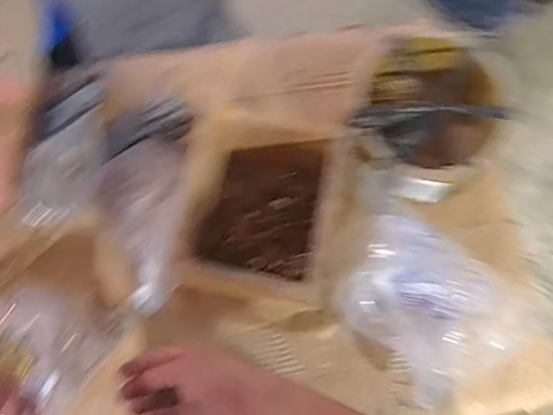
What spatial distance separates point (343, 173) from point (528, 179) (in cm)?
132.4

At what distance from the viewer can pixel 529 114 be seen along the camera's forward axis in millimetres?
1715

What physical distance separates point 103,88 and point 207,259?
297 mm

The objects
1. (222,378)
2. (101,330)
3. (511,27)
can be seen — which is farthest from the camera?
(511,27)

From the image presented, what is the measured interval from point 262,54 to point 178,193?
308 millimetres

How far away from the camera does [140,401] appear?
0.51 m

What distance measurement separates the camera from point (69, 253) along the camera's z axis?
0.73m

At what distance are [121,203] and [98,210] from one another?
51 mm

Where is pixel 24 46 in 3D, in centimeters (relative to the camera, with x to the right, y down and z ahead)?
(-32.4, -20.7, 66.1)

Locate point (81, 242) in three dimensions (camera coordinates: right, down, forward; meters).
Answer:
(-0.279, 0.051, 0.734)

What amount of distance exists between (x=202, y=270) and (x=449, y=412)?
0.39 m

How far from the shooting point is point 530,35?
5.542ft

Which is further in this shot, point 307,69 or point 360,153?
point 307,69

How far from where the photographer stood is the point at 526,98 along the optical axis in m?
1.71

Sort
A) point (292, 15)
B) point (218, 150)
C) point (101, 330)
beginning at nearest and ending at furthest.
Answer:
point (218, 150) < point (101, 330) < point (292, 15)

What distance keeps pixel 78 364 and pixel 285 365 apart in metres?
0.28

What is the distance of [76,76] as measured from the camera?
0.80 m

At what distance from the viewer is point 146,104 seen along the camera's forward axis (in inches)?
30.20

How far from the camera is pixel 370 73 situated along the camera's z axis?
2.334 feet

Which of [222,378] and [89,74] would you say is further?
[89,74]

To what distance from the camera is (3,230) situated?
2.411 ft

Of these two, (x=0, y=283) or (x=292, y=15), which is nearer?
(x=0, y=283)

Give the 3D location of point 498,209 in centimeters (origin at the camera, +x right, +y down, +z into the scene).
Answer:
(74.2, 0.6, 171.2)
